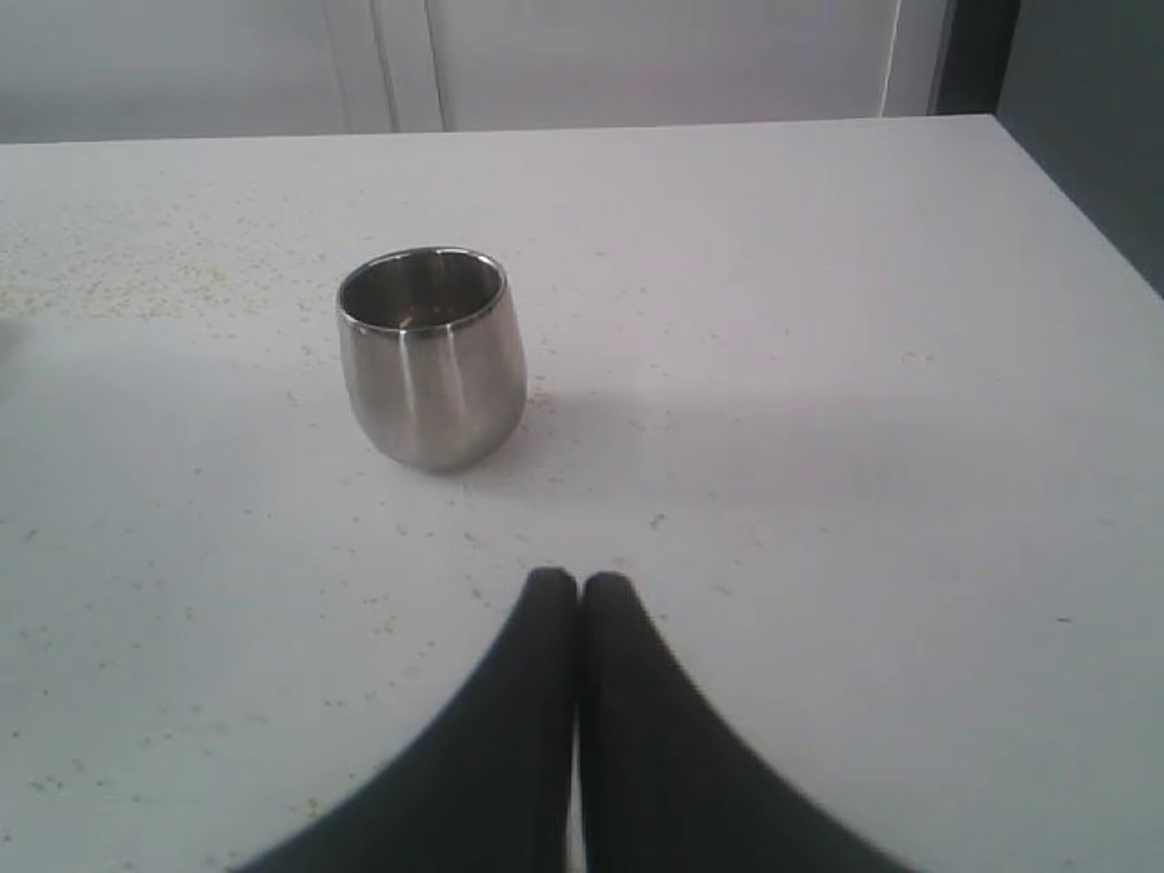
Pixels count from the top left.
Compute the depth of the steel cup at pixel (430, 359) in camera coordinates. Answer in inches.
Around 14 in

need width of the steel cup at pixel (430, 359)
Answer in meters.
Around 0.07 m

